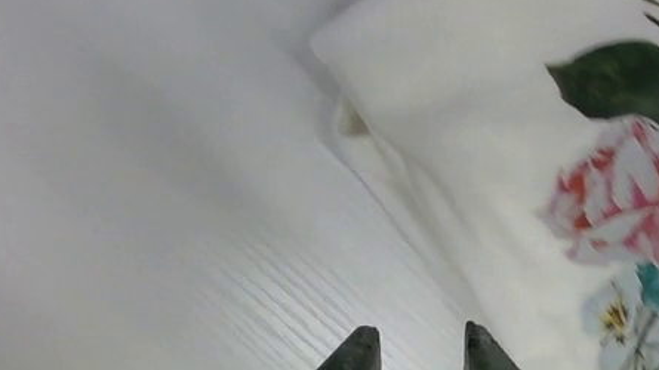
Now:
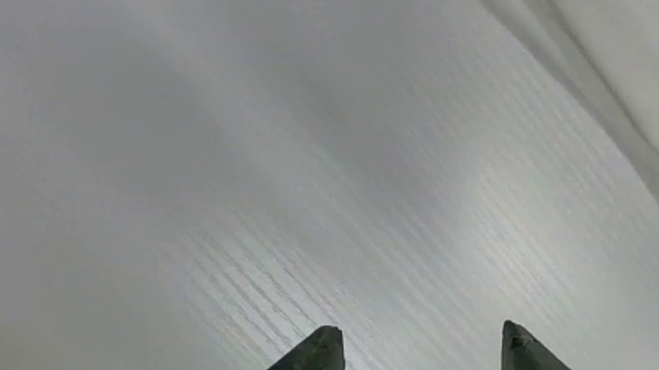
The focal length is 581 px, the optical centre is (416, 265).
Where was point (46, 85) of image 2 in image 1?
[9, 190]
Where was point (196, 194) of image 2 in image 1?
[146, 274]
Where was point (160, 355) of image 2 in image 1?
out of view
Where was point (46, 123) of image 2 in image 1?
[12, 222]
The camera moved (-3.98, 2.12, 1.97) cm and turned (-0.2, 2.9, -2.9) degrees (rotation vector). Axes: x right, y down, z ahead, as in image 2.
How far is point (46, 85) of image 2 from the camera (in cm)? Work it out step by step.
In image 1: (9, 190)
Lens distortion: small
With the camera's turn undone = (9, 190) rotated by (0.2, -2.9, 2.9) degrees = (-32, 163)
Disparity in x = -32 - 46 = -78 px
Pixels from centre = -32 - 416 = -448 px
Depth = (focal length × move right - pixels from centre × move ahead) / disparity = (581 × (-3.98) - (-448) × 1.97) / (-78) = (-2312.38 - (-882.56)) / (-78) = -1429.82 / (-78) = 18.3 cm
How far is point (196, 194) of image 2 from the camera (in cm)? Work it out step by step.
In image 1: (146, 274)
Lens distortion: small
With the camera's turn undone = (146, 274) rotated by (0.2, -2.9, 2.9) degrees = (109, 257)
Disparity in x = 109 - 196 = -87 px
Pixels from centre = 109 - 416 = -307 px
Depth = (focal length × move right - pixels from centre × move ahead) / disparity = (581 × (-3.98) - (-307) × 1.97) / (-87) = (-2312.38 - (-604.79)) / (-87) = -1707.59 / (-87) = 19.6 cm
